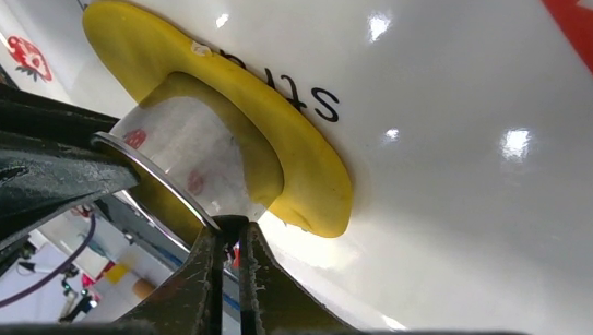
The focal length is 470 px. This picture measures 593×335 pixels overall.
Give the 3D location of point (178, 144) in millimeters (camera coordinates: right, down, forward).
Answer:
(-34, -7, 132)

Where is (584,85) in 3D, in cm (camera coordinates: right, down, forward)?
(4.1, -1.2, 7.1)

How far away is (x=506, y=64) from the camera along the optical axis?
0.076m

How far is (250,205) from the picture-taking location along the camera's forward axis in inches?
5.57

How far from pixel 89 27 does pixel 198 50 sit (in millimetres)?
54

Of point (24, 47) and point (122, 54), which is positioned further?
point (24, 47)

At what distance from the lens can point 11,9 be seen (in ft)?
0.648

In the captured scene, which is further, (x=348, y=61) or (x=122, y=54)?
(x=122, y=54)

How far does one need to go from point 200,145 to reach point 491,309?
9.5 cm

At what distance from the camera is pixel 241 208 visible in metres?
0.139

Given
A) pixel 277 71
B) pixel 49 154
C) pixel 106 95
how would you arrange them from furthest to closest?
pixel 106 95
pixel 49 154
pixel 277 71

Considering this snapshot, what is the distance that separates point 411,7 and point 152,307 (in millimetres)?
66

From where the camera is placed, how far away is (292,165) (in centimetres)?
14.0

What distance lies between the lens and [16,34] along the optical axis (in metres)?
0.220

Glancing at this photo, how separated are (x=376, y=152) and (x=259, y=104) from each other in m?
0.033

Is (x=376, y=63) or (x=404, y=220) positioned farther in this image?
(x=404, y=220)

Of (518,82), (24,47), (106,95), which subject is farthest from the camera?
(24,47)

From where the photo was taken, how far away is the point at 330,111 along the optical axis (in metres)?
0.113

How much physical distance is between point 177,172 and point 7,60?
0.216 m

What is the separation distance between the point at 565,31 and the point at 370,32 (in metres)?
0.031

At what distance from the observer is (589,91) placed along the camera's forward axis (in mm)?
72

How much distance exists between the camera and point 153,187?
0.160 meters

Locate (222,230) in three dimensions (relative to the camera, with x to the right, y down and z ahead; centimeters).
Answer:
(-2.1, 1.7, 12.8)
